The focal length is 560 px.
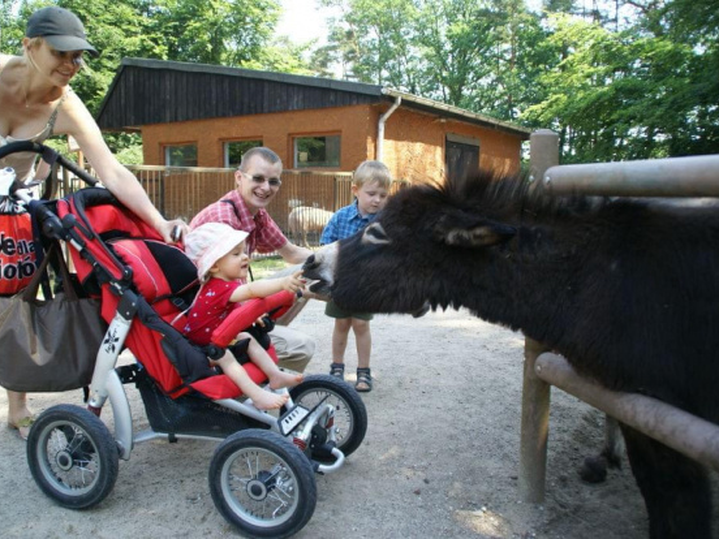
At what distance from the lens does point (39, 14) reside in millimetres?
3115

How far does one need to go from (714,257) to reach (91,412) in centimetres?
315

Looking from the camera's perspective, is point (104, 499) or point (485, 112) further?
point (485, 112)

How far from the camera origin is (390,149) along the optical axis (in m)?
16.6

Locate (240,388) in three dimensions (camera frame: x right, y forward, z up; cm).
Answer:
(-61, 289, -61)

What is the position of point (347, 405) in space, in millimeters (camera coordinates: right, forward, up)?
(-77, 3515, -848)

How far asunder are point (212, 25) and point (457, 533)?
3332 cm

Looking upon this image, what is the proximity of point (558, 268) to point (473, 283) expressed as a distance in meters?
0.41

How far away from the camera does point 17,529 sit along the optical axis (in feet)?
9.35

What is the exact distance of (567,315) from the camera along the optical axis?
2.51m

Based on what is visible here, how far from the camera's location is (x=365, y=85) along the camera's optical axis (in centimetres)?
1524

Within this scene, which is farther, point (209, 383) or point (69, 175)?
point (69, 175)

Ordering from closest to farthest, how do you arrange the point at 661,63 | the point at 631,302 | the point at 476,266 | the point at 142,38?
the point at 631,302 < the point at 476,266 < the point at 661,63 < the point at 142,38

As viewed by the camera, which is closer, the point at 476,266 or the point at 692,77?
the point at 476,266

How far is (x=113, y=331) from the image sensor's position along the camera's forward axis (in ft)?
9.94

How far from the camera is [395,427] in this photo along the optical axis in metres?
4.16

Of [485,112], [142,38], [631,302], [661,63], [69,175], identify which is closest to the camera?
[631,302]

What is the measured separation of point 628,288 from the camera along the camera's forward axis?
235cm

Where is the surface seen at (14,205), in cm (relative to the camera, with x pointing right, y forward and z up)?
(-195, 318, 36)

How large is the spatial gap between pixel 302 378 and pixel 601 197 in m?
1.92

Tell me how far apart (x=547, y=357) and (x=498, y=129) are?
64.6 feet

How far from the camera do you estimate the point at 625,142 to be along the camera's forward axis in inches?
510

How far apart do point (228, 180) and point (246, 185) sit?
12.0 meters
